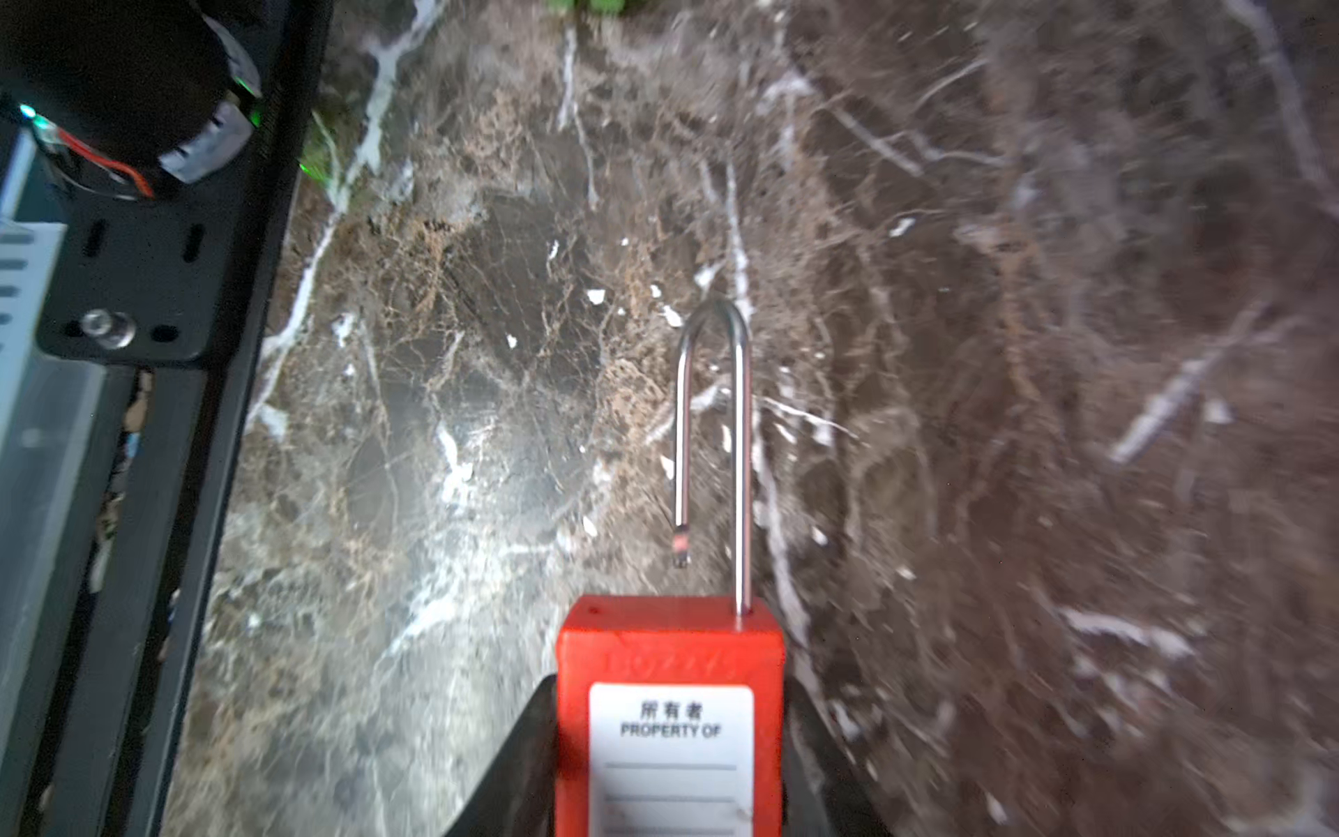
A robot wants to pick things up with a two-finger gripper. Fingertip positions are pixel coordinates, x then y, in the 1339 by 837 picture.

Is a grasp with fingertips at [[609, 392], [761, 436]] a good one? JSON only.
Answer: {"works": true}

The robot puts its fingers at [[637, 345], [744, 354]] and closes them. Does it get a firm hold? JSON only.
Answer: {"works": true}

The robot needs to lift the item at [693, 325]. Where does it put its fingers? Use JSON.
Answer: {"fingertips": [[647, 379], [722, 389]]}

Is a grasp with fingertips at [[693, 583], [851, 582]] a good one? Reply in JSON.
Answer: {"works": false, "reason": "misses"}

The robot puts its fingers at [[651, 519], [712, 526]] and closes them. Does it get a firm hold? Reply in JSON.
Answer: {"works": true}

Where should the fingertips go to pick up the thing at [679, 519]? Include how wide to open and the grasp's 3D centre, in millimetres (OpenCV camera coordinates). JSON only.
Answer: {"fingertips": [[642, 521], [719, 520]], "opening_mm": 26, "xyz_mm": [6, 29, 164]}

